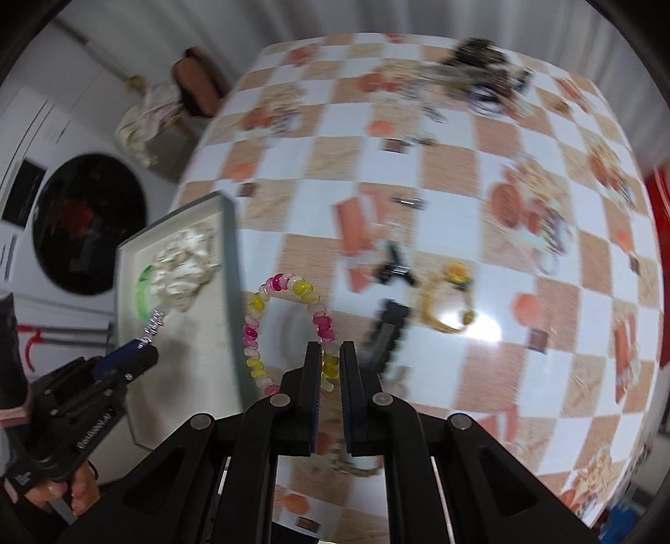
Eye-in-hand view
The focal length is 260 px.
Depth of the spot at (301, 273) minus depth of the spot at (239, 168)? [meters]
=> -0.048
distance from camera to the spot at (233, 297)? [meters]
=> 0.250
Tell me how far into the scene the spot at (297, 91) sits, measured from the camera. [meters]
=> 0.305
